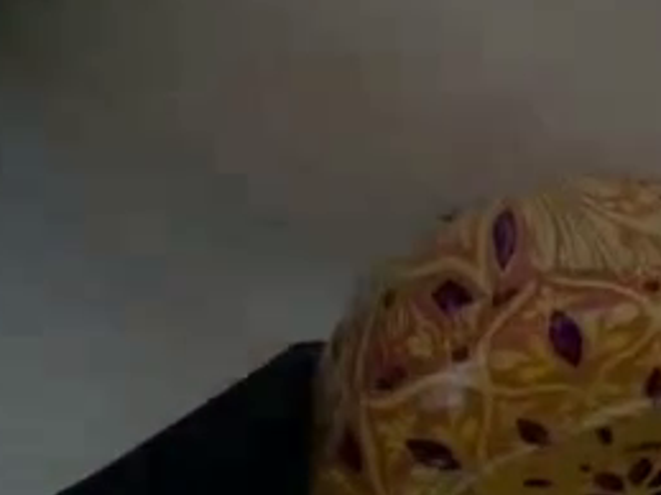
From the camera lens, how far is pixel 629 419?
0.065 metres

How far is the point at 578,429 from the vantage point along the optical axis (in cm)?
6.6

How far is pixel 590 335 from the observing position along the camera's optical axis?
66mm

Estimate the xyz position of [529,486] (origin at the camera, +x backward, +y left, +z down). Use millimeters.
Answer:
(-70, -17, 21)

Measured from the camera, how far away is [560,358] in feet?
0.219

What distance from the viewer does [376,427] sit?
0.072 m

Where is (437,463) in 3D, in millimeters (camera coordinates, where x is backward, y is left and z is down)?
(-70, -9, 18)

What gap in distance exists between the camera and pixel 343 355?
81mm

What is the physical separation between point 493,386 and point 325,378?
2.1 centimetres

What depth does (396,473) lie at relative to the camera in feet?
0.234

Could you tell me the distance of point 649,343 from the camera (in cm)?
6.5

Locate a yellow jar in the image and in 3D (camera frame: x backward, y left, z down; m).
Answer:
(608, 442), at (-0.067, -0.023, 0.016)
